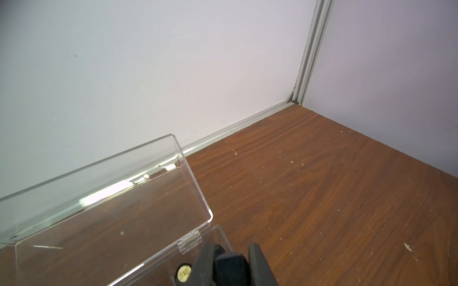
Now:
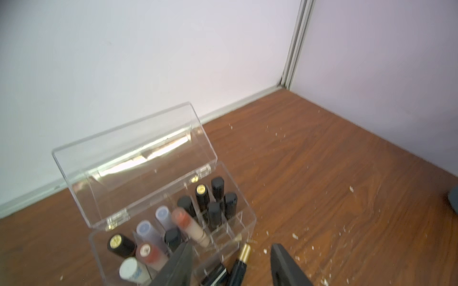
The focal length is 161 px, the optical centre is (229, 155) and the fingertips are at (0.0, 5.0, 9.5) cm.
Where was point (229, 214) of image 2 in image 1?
out of view
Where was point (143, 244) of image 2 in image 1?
out of view
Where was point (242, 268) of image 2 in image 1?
out of view
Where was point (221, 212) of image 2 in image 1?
out of view
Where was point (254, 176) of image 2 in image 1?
[266, 225]
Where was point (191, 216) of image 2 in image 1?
out of view
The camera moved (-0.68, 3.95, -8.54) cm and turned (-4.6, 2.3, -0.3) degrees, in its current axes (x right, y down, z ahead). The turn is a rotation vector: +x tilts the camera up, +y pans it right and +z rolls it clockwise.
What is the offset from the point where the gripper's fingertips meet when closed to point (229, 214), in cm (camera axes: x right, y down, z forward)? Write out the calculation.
Same point in image 1: out of view, so can't triangulate
Depth ≈ 25.0 cm
Right of the camera ≈ 0.0 cm
Down from the camera ≈ 8.6 cm
From the fingertips = (right, down, depth) - fingertips = (0.0, 8.6, 25.0) - (0.0, 5.0, 9.5) = (0.0, 3.6, 15.5) cm
Would closing now pinch that exact spot? no
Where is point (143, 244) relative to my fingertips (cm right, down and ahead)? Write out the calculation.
Same point in image 1: out of view, so can't triangulate
Depth ≈ 18.1 cm
Right of the camera ≈ -9.6 cm
Down from the camera ≈ 9.4 cm
From the fingertips = (right, down, depth) - fingertips = (-9.6, 9.4, 18.1) - (0.0, 5.0, 9.5) = (-9.6, 4.4, 8.6) cm
Would closing now pinch that exact spot? no
